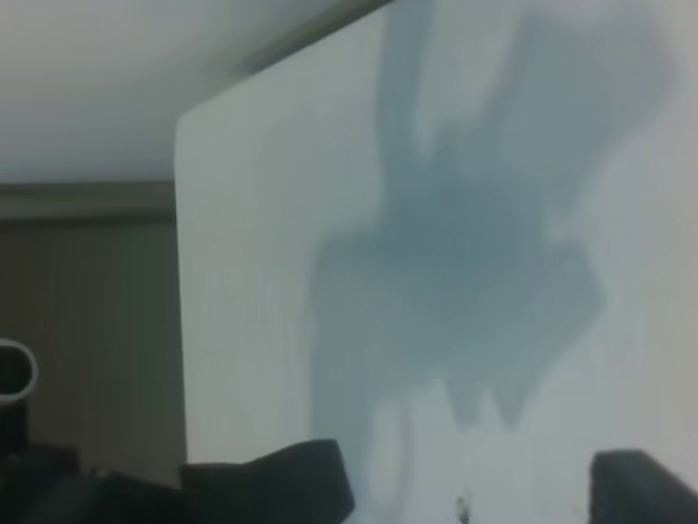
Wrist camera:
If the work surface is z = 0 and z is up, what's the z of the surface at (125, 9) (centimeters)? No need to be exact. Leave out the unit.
10

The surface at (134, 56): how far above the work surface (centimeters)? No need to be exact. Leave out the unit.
8

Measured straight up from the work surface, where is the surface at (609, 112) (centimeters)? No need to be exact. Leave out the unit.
0

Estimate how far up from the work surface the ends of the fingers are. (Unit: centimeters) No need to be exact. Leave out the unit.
16

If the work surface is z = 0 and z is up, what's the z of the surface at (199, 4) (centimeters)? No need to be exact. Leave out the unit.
7

